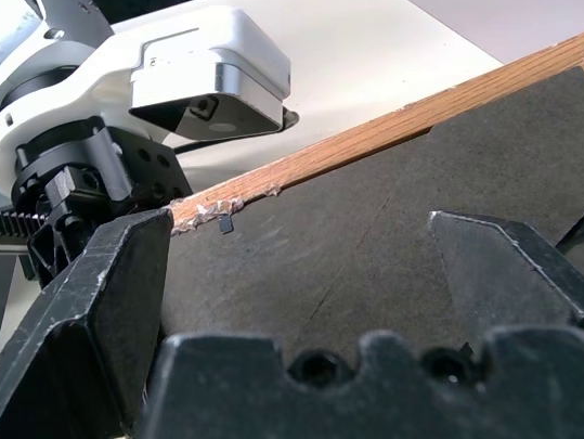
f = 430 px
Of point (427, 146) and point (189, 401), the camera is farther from point (427, 146).
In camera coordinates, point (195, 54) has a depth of 12.9 cm.
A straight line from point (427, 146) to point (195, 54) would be 7.6 cm long.
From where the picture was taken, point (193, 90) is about 13.0 cm away.
